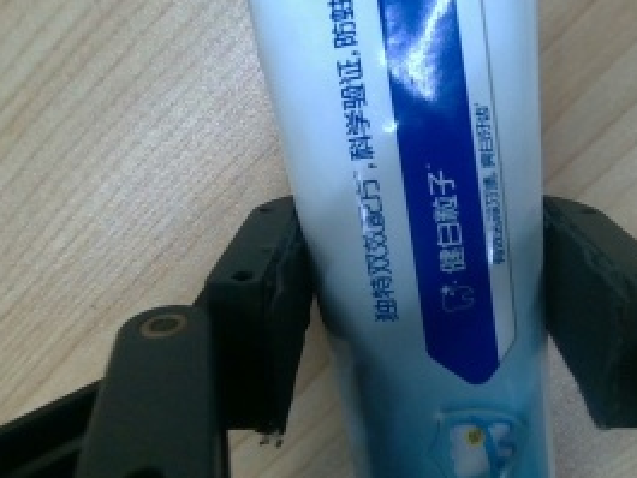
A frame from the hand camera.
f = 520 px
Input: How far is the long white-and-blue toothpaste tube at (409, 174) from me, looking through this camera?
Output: Around 68 mm.
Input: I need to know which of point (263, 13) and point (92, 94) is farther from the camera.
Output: That's point (92, 94).
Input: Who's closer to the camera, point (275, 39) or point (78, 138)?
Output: Point (275, 39) is closer.
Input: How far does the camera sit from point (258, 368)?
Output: Looks like 74 mm.
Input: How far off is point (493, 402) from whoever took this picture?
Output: 72 mm from the camera.
